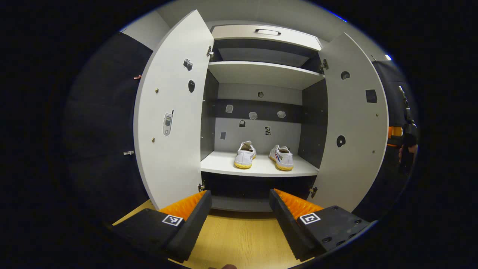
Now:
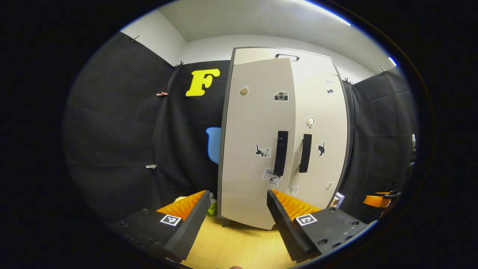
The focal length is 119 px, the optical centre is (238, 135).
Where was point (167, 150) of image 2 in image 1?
hidden
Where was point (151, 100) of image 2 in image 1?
[128, 84]
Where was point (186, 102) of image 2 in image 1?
hidden
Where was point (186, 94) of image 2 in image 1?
hidden
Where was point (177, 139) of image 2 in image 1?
hidden
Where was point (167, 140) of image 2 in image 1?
hidden
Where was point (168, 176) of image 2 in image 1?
hidden
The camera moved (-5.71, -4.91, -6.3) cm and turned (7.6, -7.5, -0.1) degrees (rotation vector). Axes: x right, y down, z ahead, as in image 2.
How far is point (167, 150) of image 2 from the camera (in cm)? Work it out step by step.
In image 1: hidden, so can't triangulate
Depth by eye ≈ 90.7 cm
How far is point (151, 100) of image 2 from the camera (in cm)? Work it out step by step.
In image 1: (128, 84)
Lens distortion: too large to triangulate
Depth by eye ≈ 80.1 cm
